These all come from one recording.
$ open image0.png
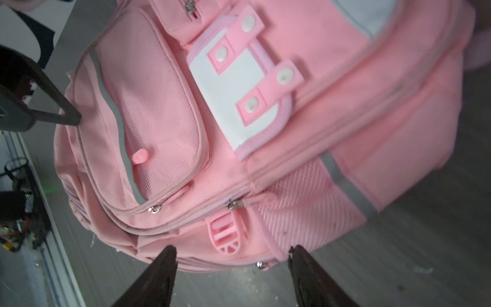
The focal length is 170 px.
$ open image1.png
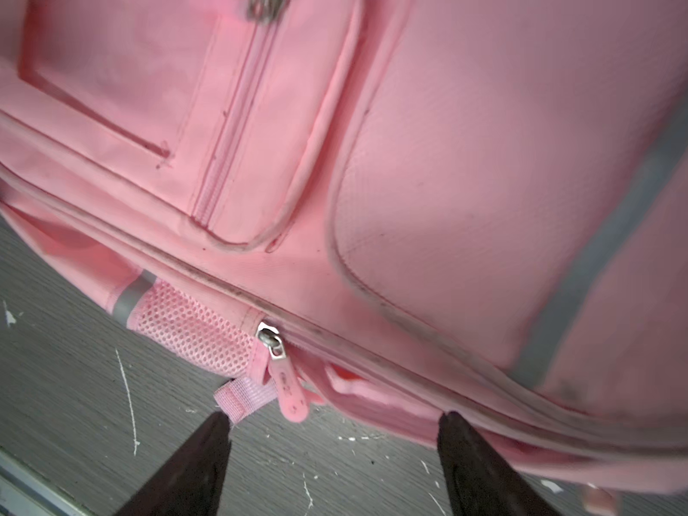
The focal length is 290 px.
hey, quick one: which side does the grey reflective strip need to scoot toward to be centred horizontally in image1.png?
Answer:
Left
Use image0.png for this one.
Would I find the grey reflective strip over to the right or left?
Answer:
Right
